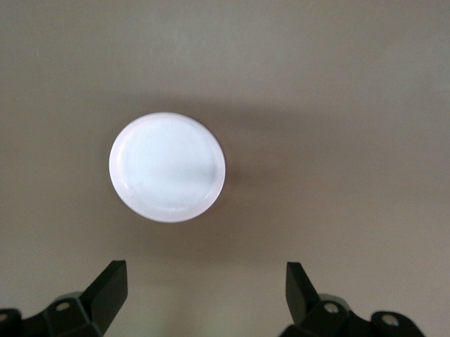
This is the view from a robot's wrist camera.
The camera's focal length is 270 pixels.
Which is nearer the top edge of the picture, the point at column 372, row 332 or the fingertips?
the fingertips
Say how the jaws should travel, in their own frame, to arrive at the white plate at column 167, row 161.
8.4 cm to the left, then 4.0 cm up, then 29.3 cm forward
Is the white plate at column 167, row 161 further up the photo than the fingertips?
yes
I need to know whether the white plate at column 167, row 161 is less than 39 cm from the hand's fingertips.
yes
